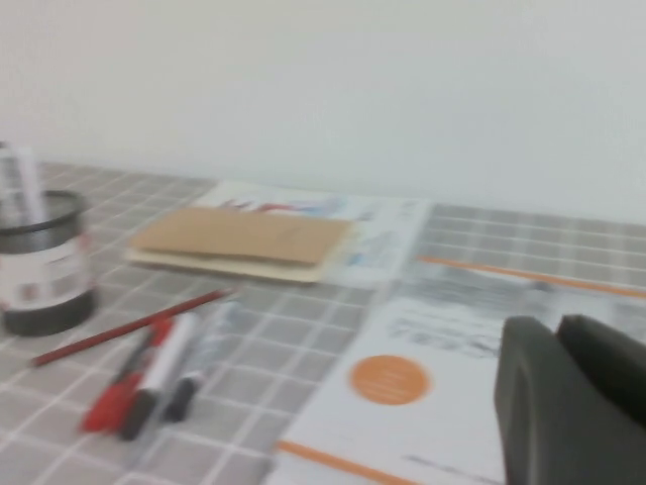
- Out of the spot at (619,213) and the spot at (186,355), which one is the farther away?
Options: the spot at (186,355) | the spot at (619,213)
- the spot at (619,213)
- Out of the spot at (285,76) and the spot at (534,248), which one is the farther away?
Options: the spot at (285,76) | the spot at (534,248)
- the spot at (285,76)
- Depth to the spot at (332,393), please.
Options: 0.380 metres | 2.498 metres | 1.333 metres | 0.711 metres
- 0.380 metres
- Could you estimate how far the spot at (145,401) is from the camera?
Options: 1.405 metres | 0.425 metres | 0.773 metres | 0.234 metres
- 0.425 metres
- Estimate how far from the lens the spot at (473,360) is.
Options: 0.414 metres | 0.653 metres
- 0.414 metres
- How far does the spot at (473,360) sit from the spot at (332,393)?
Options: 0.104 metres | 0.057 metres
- 0.104 metres
